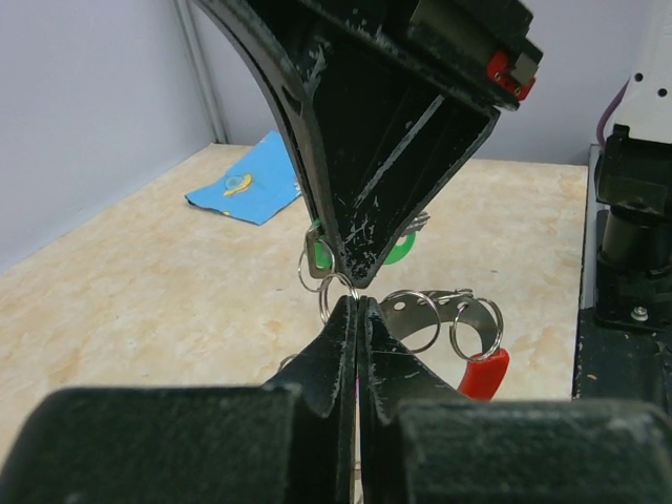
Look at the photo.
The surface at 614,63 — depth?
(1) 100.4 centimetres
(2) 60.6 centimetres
2
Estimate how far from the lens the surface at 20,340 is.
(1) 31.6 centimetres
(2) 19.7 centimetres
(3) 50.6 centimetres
3
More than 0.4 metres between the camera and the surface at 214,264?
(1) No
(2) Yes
2
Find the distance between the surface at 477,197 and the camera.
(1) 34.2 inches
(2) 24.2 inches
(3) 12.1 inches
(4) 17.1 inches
2
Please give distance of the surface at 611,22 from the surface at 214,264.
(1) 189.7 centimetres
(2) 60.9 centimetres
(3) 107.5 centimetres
2
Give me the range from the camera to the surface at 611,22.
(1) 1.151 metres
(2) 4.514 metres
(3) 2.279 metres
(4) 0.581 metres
4
